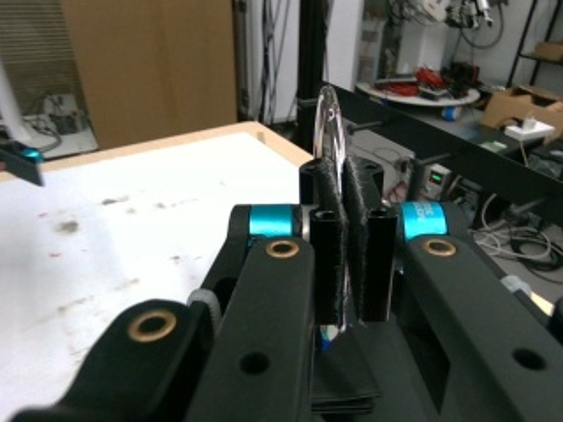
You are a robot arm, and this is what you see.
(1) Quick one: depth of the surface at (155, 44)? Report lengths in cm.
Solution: 179.4 cm
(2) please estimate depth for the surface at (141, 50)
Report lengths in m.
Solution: 1.787 m
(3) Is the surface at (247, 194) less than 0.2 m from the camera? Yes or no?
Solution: no
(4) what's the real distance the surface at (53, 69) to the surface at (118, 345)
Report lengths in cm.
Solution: 304.1 cm
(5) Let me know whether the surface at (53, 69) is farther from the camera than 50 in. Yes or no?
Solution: yes
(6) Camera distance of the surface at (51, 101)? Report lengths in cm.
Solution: 220.6 cm
